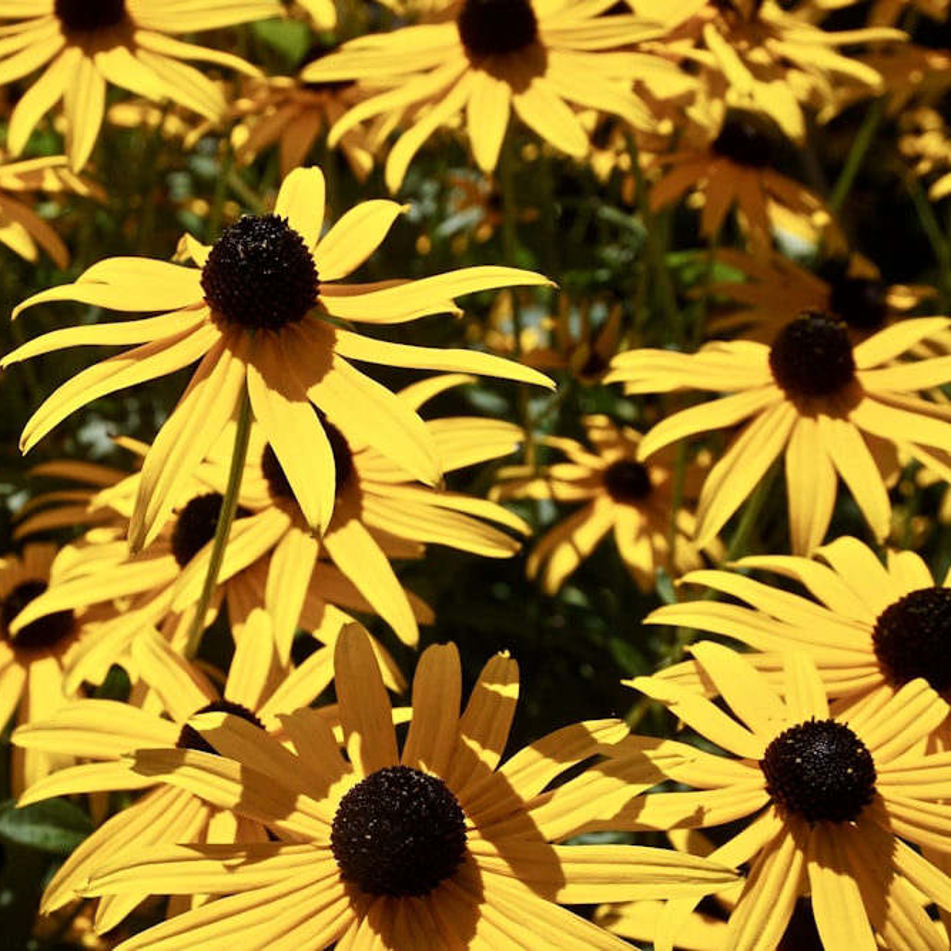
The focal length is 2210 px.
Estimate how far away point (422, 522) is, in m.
0.362
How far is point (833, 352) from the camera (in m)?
0.380
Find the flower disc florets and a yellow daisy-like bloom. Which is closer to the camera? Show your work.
Flower disc florets: pixel (399, 833), depth: about 28.5 cm
Yellow daisy-like bloom: pixel (267, 348), depth: about 32.1 cm
Depths: 28.5 < 32.1
Closer to the camera: flower disc florets
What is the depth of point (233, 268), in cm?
31.8
